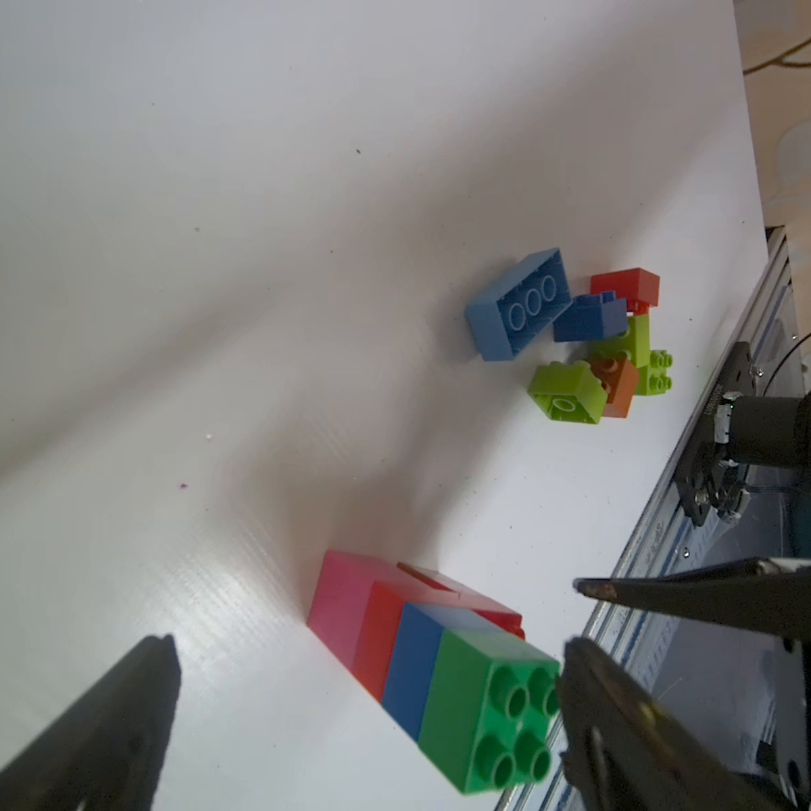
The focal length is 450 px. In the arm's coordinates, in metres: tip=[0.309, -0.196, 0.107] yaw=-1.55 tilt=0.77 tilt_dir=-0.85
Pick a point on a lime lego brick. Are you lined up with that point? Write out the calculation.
Lime lego brick: at (567, 390)
Where the gripper would land if lowered straight down: (223, 547)
Gap right in the image ≈ 0.188 m
Gap up in the image ≈ 0.056 m
Image right, in the arm's axes = (cos(yaw), sin(yaw)) = (cos(-1.55), sin(-1.55)) = (0.021, -1.000)
Image up, in the arm's axes = (-sin(yaw), cos(yaw)) = (1.000, 0.021)
Move = gap right × image right + gap up × image up = 0.188 × (0.021, -1.000) + 0.056 × (1.000, 0.021) = (0.060, -0.187) m
New position = tip + move = (0.309, -0.196) + (0.060, -0.187) = (0.369, -0.383) m
Distance to move = √(0.060² + (-0.187)²) = 0.196 m
Lined up (within 0.02 m)? 0.196 ≥ 0.02, so no
